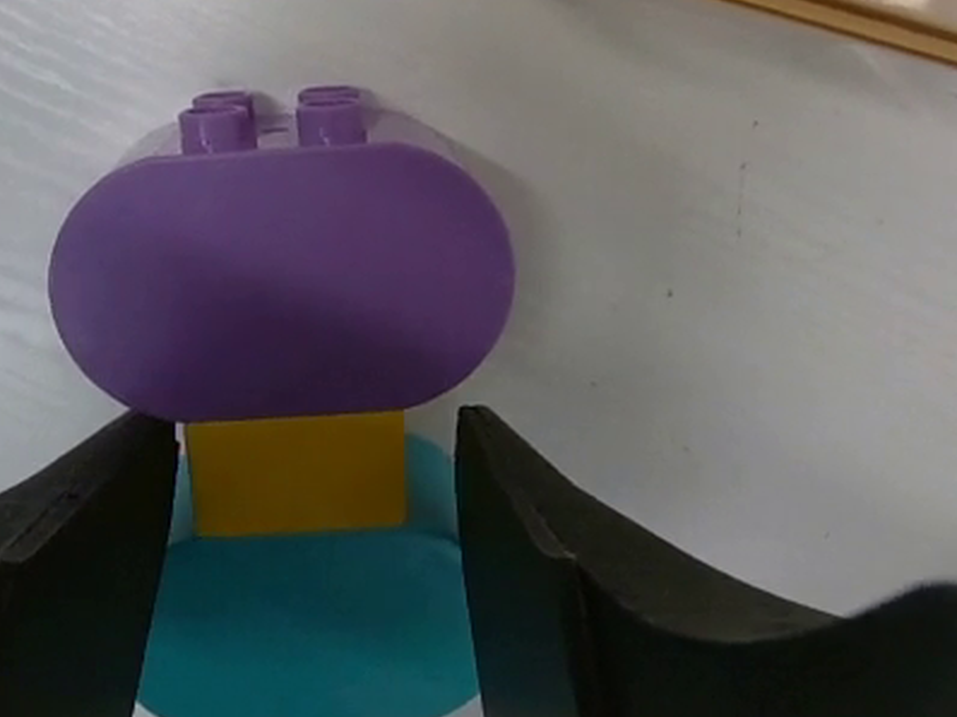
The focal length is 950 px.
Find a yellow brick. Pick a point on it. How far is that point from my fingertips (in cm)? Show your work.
Where the fingertips would meet: pixel (311, 425), depth ≈ 14.9 cm
Yellow brick: pixel (270, 477), depth ≈ 13.5 cm
Ahead = object depth − fingertip depth = 13.5 − 14.9 = -1.4 cm
Right of the fingertips ≈ -0.5 cm
Down from the fingertips ≈ 0.6 cm
Straight-line distance = √(ahead² + right² + down²) = √((-1.4)² + (-0.5)² + 0.6²) = 1.6 cm
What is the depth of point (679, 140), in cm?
15.4
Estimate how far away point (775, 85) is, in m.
0.151
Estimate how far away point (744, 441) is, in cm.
17.3
